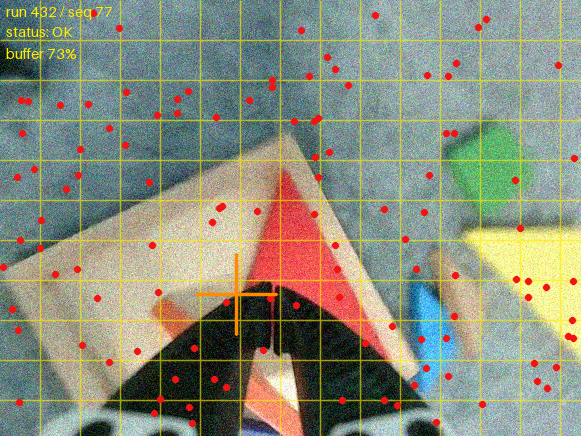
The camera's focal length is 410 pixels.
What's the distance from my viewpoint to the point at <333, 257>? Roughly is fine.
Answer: ~18 cm
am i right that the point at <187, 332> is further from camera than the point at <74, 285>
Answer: no
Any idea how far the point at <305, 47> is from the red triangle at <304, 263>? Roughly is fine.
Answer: ~10 cm
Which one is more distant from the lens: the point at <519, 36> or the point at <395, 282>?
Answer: the point at <519, 36>
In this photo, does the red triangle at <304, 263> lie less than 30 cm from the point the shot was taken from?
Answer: yes
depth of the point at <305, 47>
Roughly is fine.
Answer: ~19 cm
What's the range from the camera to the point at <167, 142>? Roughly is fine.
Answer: ~17 cm
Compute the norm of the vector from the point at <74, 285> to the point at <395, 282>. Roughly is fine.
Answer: ~13 cm
